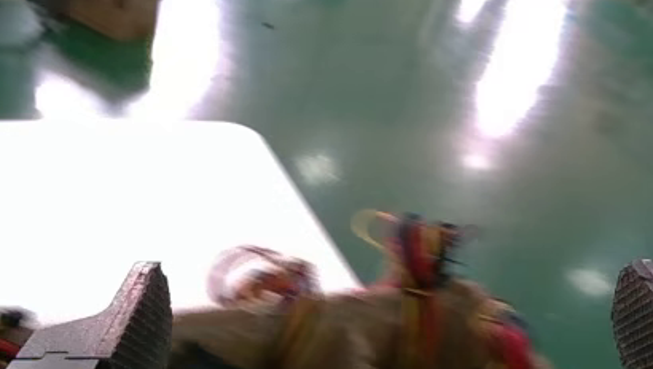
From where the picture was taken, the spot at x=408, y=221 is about 46.6 centimetres away.
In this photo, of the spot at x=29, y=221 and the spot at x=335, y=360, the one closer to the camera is the spot at x=335, y=360.
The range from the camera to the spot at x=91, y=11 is 264.4 centimetres.
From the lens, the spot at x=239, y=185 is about 97.5 centimetres away.
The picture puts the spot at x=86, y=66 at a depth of 241.3 centimetres.
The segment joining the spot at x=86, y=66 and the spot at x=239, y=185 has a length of 164.5 centimetres.
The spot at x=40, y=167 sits 90.0 centimetres from the camera.
